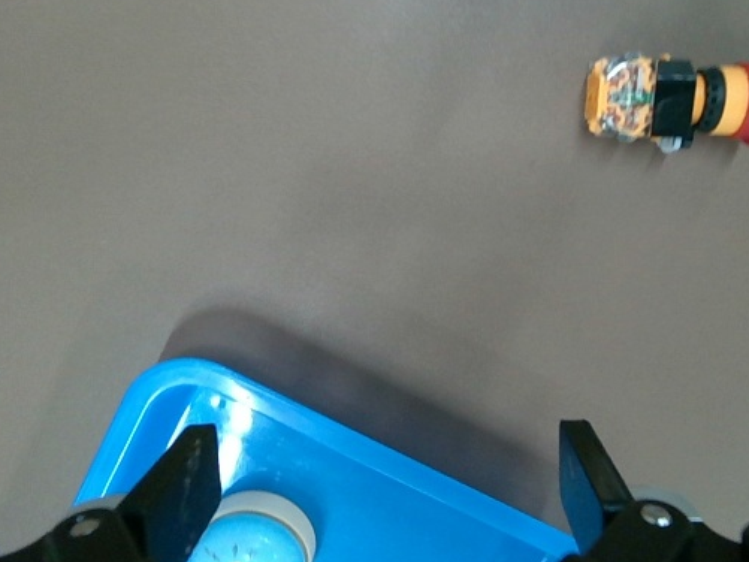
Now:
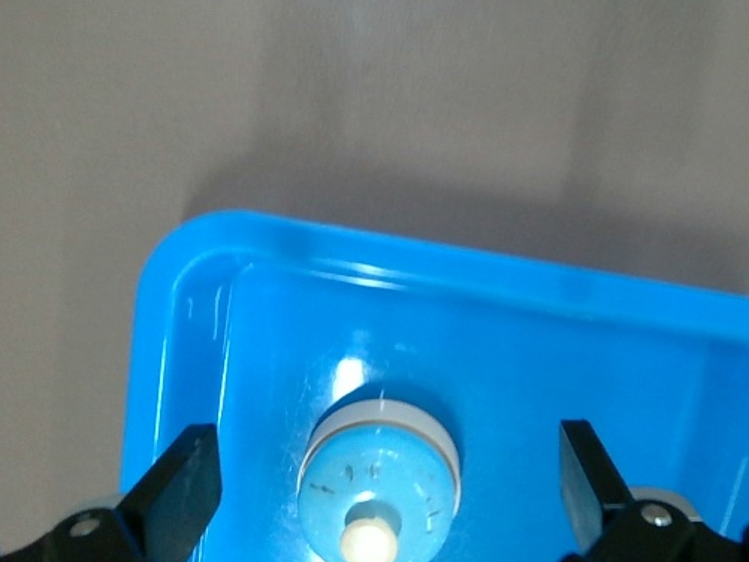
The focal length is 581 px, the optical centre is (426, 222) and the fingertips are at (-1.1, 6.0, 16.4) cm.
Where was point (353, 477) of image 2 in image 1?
[237, 554]
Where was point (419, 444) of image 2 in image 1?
[288, 538]
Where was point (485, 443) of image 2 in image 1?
[337, 542]
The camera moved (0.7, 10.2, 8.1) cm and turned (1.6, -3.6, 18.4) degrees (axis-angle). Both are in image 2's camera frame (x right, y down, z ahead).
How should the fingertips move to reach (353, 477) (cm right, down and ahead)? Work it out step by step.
Same point in image 1: (237, 554)
Lens distortion: small
Corrected for the turn = (237, 554) rotated by (-1.6, 3.6, -18.4) degrees = (390, 609)
Disparity in y = 609 - 477 = 132 px
Pixels from centre = 609 - 222 = 387 px
Depth = (focal length × move down - pixels from centre × move ahead) / disparity = (581 × 10.2 - 387 × 8.1) / 132 = (5926.2 - 3134.7) / 132 = 2791.5 / 132 = 21.1 cm
Right of the camera = (x - centre x) × depth / focal length = (353 - 426) × 21.1 / 581 = -2.7 cm
Down from the camera = (y - centre y) × depth / focal length = (477 - 222) × 21.1 / 581 = 9.3 cm
From the fingertips = (right, down, depth) - fingertips = (-2.7, 9.3, 21.1) - (-1.1, 6.0, 16.4) = (-1.6, 3.3, 4.7) cm
Is that point where the fingertips would close? no
